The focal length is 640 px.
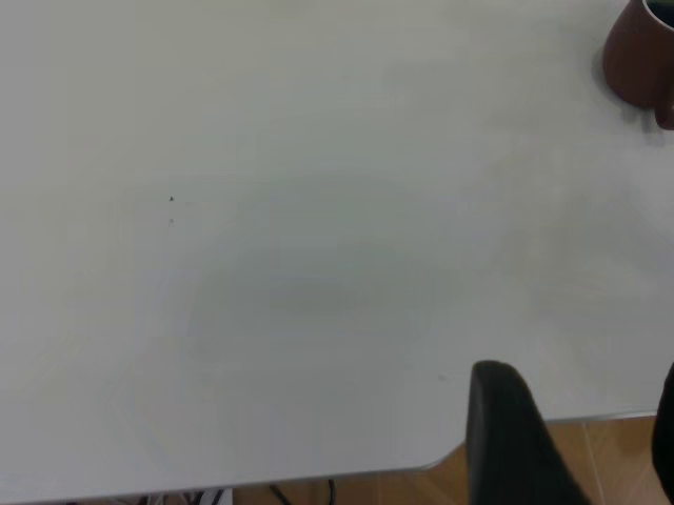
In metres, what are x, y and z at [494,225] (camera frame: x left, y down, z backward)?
(-0.123, -0.028, -0.531)

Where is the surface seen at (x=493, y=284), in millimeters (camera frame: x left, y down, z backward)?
(-117, 19, -508)

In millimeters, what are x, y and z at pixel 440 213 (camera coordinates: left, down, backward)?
(-80, -39, -536)

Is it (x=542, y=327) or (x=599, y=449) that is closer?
(x=542, y=327)

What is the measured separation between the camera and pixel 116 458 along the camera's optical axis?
0.456 meters

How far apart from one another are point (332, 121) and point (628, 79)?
25.8 cm

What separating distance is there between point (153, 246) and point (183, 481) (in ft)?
0.613

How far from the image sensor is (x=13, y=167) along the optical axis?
559 millimetres

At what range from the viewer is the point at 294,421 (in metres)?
0.465

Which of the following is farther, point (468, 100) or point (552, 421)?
point (468, 100)

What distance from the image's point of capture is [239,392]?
474 millimetres

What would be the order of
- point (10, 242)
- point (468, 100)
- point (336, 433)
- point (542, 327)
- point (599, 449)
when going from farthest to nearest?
point (599, 449) > point (468, 100) > point (10, 242) > point (542, 327) > point (336, 433)

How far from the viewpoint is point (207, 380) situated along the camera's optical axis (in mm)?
479

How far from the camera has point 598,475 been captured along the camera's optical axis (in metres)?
1.330

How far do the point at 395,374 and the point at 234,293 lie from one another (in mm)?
141

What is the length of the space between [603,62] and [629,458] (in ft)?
3.342

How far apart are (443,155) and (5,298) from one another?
374mm

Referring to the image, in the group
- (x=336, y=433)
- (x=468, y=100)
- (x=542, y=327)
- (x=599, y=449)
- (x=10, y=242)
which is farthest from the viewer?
(x=599, y=449)

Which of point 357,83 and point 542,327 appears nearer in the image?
point 542,327

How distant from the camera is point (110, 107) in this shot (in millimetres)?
585

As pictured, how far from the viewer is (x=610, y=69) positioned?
1.902 feet

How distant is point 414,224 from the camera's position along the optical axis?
0.532 meters

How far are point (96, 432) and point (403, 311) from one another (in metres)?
0.240
